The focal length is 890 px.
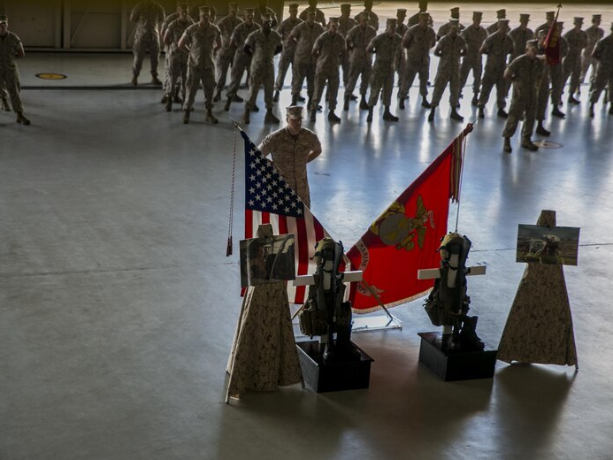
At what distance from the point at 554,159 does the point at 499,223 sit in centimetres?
440

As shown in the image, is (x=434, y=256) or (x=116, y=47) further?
(x=116, y=47)

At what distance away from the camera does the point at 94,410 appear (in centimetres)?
684

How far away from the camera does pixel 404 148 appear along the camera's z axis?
16.3 meters

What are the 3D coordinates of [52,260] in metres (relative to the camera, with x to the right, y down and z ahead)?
(-2.86, 0.34, 9.99)

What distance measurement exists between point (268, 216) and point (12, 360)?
99.6 inches

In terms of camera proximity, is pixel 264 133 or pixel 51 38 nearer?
pixel 264 133

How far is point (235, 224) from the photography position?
11.7m

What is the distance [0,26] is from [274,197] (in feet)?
31.1

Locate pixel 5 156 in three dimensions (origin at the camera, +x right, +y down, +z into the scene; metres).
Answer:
(-4.80, -1.18, 14.16)

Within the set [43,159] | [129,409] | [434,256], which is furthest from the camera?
[43,159]

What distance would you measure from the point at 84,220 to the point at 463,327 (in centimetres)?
570

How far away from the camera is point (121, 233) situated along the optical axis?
435 inches

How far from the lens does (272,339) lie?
723 cm

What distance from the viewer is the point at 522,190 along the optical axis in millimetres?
13991

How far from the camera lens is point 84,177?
13369 millimetres

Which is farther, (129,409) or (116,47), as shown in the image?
(116,47)

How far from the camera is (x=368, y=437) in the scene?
6.74 m

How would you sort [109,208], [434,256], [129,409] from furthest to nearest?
[109,208]
[434,256]
[129,409]

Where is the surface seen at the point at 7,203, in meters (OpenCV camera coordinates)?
(-4.01, -0.36, 11.92)

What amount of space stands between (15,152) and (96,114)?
3468 mm

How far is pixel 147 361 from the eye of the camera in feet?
25.4

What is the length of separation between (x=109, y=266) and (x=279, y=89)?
1075 centimetres
